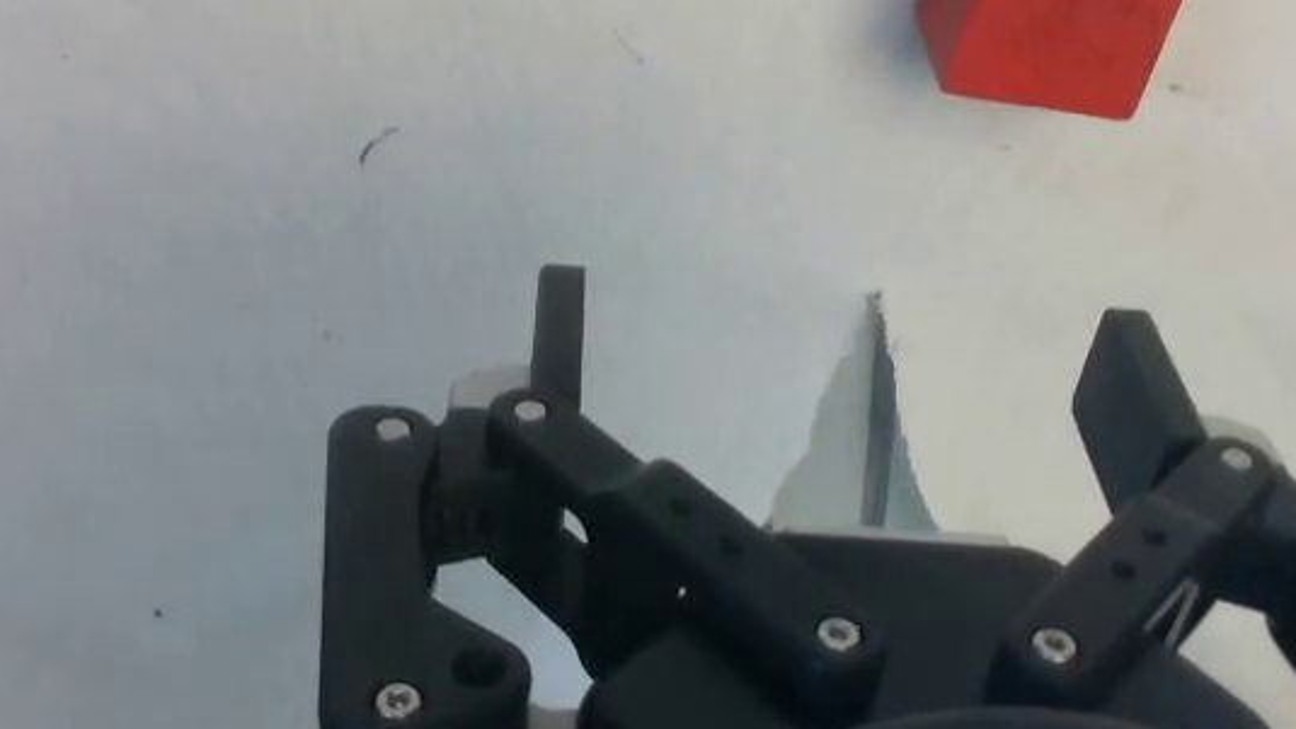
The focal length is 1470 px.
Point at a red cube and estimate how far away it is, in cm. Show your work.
Pixel: (1067, 1)
Edge pixels: (916, 21), (1173, 21)
Size in pixels = 1173 − 916 = 257 px
Physical size ≈ 6.5 cm
Distance from the camera = focal length × physical size ÷ size in pixels = 1470 × 6.5 ÷ 257 = 37.2 cm
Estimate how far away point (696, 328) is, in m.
0.463
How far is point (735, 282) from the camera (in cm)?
45.2
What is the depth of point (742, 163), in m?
0.427
